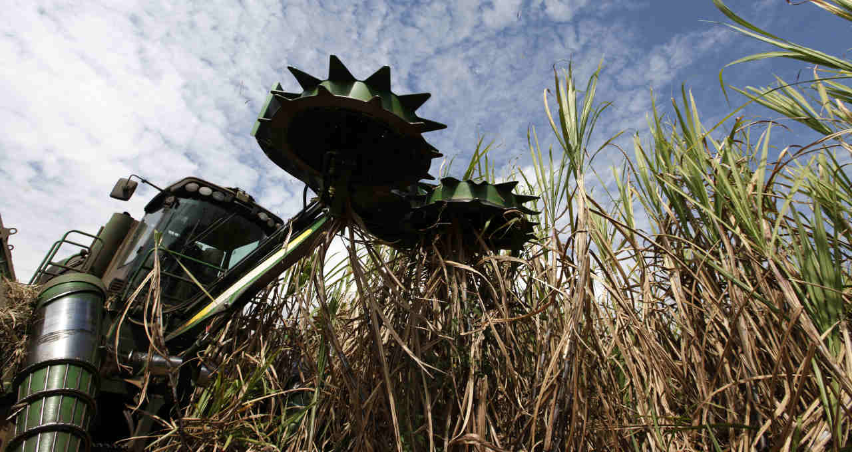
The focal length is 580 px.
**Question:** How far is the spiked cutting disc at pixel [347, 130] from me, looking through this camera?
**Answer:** Somewhere near 3.58 m.

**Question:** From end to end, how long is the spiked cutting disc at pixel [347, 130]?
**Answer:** 1.12 m.

